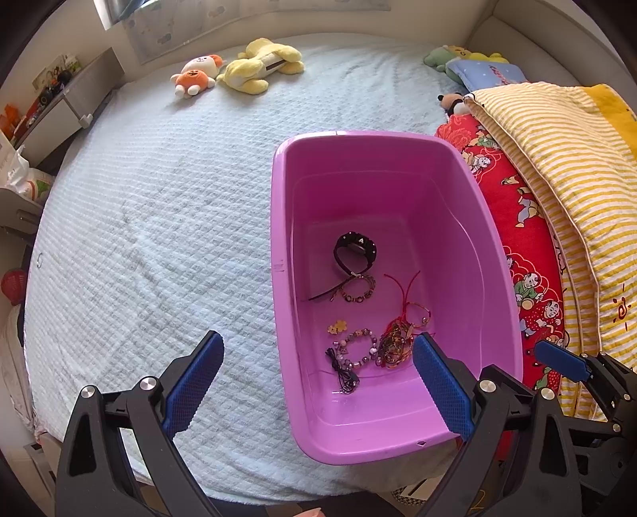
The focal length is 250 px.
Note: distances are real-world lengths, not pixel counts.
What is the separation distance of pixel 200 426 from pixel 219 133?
63.0 centimetres

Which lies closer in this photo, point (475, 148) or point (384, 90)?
point (475, 148)

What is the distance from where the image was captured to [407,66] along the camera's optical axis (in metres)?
0.63

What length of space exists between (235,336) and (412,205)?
373mm

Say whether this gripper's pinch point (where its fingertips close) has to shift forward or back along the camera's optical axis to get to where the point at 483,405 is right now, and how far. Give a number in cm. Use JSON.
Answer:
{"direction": "back", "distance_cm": 7.1}

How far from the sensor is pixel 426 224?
379 millimetres

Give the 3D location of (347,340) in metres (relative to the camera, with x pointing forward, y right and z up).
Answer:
(0.367, 0.044, -0.116)

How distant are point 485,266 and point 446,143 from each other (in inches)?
6.86

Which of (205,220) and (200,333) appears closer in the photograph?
(200,333)

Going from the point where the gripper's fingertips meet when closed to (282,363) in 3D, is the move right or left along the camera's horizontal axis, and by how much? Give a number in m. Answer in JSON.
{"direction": "left", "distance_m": 0.030}

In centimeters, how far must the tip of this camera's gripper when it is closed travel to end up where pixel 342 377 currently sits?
26.3

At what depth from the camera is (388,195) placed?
1.247 feet

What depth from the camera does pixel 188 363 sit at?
85 mm

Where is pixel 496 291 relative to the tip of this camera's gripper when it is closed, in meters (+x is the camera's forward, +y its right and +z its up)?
(0.099, 0.207, 0.006)

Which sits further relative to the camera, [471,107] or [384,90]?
[384,90]

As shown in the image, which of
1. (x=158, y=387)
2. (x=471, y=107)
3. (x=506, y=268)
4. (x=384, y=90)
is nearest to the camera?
(x=158, y=387)

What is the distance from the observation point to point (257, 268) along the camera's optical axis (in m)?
0.40

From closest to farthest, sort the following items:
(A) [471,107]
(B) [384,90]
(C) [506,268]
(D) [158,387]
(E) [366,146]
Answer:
(D) [158,387] → (C) [506,268] → (E) [366,146] → (A) [471,107] → (B) [384,90]

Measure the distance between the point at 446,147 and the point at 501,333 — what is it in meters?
0.25

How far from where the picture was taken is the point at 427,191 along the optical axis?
1.140 feet

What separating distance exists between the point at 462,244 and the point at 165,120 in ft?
2.64

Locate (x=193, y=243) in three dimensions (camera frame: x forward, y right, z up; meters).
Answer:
(0.412, -0.235, 0.042)

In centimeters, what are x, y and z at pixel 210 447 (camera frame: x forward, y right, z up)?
(30.3, -18.7, -31.1)

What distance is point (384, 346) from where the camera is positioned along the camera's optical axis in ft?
1.20

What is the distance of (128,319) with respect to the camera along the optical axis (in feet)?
1.20

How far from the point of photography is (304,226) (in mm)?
414

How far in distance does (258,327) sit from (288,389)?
8.02 inches
